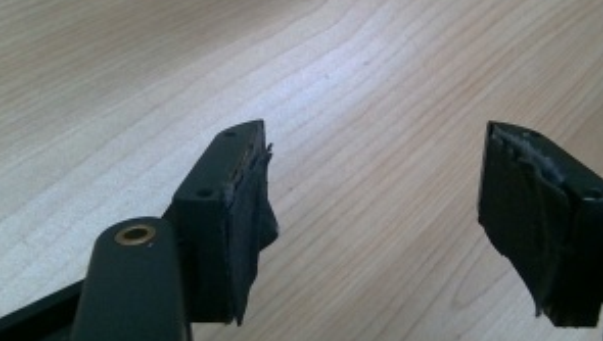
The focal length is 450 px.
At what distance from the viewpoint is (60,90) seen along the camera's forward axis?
15.5 centimetres

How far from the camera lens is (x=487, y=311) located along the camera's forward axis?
0.167m

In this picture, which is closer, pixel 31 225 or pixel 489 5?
pixel 31 225

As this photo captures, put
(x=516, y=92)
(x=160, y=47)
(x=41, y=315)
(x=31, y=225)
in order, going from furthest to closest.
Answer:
(x=516, y=92)
(x=160, y=47)
(x=31, y=225)
(x=41, y=315)

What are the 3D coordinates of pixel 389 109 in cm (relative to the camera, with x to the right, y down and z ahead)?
(3.7, -2.6, 18.2)

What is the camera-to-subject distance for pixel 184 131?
0.528 ft

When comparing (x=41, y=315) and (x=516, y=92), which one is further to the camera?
(x=516, y=92)

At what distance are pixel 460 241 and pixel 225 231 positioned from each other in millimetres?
124

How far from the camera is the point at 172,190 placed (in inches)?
6.08

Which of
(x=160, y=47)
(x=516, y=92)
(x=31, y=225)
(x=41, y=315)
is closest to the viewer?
(x=41, y=315)

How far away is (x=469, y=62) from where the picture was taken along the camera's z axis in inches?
7.82

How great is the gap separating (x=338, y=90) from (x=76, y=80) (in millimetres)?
95

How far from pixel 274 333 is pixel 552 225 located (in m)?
0.101

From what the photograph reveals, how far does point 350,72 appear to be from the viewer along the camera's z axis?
0.183 m

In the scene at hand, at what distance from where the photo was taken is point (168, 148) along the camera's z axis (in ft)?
0.518

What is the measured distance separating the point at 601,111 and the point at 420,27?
103mm

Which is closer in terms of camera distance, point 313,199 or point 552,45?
point 313,199

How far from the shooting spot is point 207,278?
7.8 cm

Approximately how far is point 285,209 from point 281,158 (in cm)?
1.9

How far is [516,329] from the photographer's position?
0.168m

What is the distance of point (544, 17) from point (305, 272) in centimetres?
18.0

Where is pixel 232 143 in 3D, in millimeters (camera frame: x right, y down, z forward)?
(-14, -6, 94)

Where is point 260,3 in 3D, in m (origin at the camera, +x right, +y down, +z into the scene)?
(-0.017, -0.070, 0.182)
